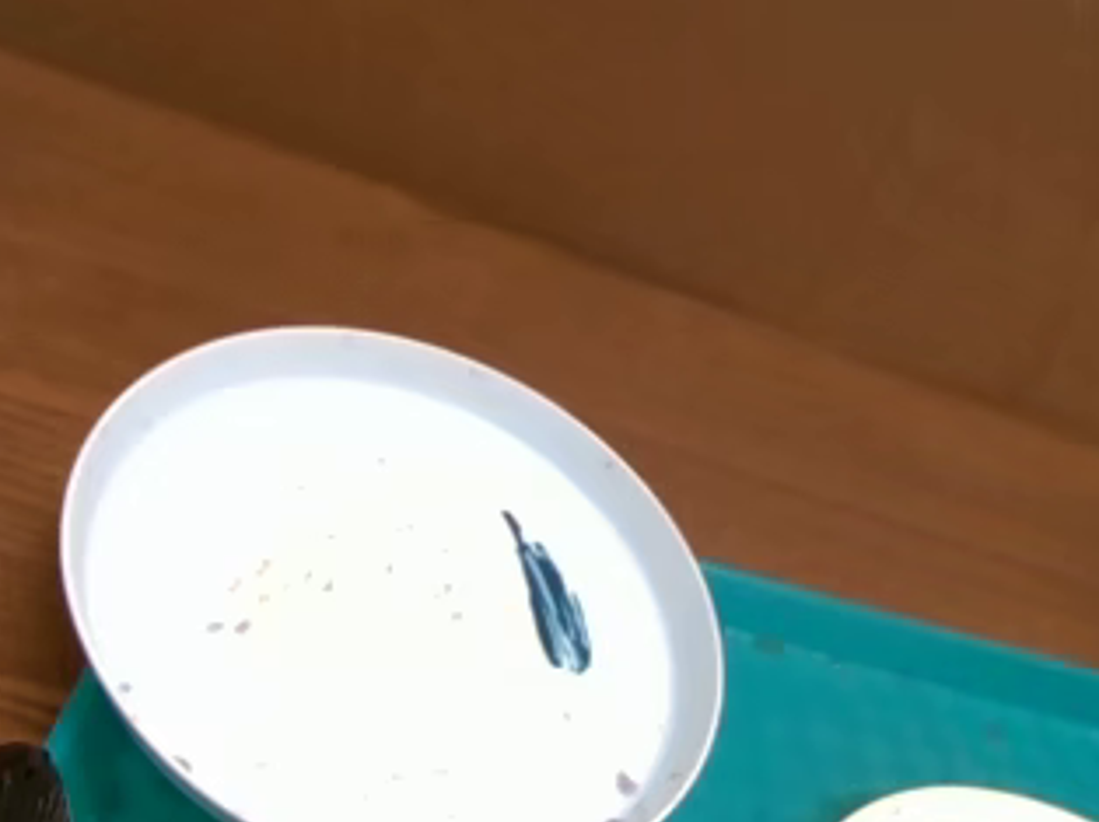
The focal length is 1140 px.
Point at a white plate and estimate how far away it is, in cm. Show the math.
Position in the image: (348, 694)
Opposite edges: (83, 458), (699, 766)
Size in pixels = √((699 − 83)² + (766 − 458)²) = 689 px
Real size ≈ 17.6 cm
Distance = focal length × real size / size in pixels = 1140 × 17.6 / 689 = 29.1 cm
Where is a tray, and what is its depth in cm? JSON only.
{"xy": [883, 704], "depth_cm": 38.5}
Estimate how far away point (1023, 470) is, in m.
0.587
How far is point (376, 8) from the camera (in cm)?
55.5
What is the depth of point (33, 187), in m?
0.458
